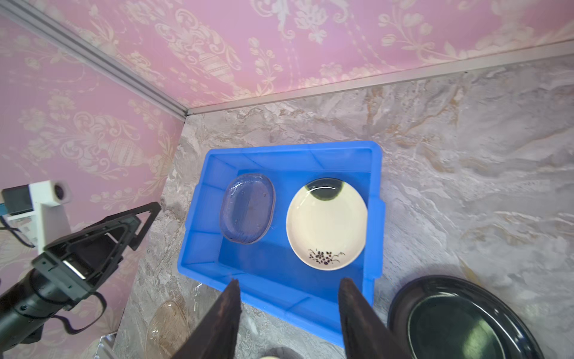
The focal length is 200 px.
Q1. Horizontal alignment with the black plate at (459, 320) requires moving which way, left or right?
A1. right

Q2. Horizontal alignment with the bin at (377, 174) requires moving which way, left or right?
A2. right

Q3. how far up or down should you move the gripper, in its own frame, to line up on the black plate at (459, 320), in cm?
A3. 18.3 cm down

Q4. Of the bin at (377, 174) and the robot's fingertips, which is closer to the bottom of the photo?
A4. the robot's fingertips

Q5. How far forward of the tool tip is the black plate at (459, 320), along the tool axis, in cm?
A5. 9.3 cm

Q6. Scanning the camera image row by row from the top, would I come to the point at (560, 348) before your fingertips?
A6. no

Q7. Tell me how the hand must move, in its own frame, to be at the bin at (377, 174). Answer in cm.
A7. 11.8 cm right, 2.9 cm down, 17.9 cm forward

